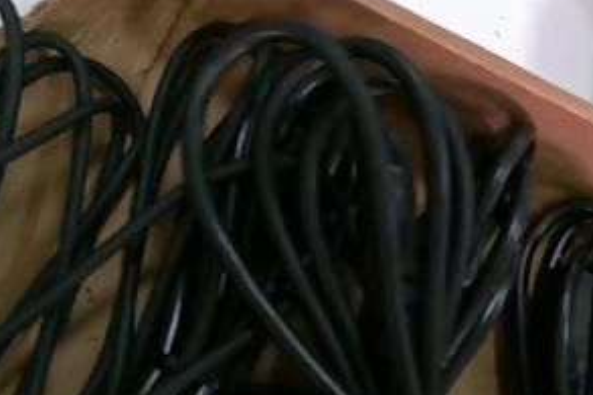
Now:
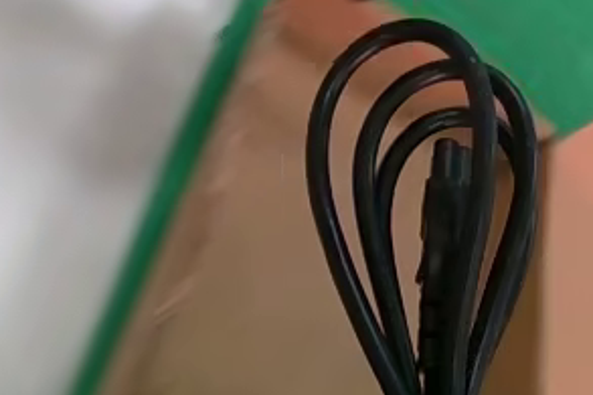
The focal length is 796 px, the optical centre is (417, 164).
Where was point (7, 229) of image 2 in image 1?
out of view
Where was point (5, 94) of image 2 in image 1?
out of view
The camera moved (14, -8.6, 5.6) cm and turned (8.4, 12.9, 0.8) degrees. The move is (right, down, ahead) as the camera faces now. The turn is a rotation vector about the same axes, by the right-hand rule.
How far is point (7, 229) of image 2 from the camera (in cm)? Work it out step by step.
Match in image 1: out of view, so can't triangulate
Estimated depth ≈ 31.7 cm
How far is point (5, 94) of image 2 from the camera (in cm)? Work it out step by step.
Match in image 1: out of view, so can't triangulate
Estimated depth ≈ 34.2 cm
